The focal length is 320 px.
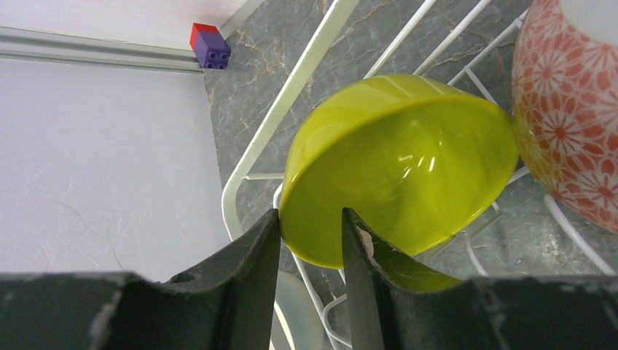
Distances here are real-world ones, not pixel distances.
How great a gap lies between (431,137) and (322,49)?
0.077 meters

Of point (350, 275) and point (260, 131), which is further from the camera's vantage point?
point (260, 131)

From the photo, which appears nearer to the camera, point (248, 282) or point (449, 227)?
point (248, 282)

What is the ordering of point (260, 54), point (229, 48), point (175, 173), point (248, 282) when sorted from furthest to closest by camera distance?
point (175, 173)
point (229, 48)
point (260, 54)
point (248, 282)

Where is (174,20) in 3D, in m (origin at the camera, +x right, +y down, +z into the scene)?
(-0.187, -0.209, 0.419)

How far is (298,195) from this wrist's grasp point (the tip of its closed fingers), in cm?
1.8

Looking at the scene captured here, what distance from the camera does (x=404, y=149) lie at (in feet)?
0.579

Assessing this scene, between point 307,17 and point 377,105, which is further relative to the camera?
point 307,17

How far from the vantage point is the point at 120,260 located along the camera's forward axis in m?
0.467

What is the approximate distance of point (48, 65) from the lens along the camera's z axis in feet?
1.407

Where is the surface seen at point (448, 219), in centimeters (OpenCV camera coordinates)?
(7.5, 2.4, 17.5)

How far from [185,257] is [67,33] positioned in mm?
363

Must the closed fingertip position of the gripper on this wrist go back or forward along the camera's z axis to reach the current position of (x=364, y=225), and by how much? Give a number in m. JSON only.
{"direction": "back", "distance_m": 0.030}

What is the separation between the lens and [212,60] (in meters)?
0.414

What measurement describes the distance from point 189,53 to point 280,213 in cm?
49.3

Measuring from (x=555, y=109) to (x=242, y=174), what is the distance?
158 mm

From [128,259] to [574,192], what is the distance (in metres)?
0.538

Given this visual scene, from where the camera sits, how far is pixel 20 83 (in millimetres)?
410

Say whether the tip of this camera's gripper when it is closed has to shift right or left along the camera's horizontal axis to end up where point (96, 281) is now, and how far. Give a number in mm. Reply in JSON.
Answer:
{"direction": "left", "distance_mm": 21}

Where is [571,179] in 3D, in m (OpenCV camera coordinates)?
(0.069, 0.001, 0.084)

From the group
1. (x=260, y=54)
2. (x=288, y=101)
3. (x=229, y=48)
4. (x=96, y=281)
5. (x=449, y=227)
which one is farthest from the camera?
(x=229, y=48)

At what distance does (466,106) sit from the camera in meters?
0.128

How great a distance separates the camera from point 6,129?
0.399 metres

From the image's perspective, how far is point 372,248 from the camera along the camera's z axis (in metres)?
0.095

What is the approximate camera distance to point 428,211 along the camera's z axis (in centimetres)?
18.0

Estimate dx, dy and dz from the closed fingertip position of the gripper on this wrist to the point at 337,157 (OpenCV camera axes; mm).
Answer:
(15, -29, 26)

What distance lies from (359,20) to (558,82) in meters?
0.201
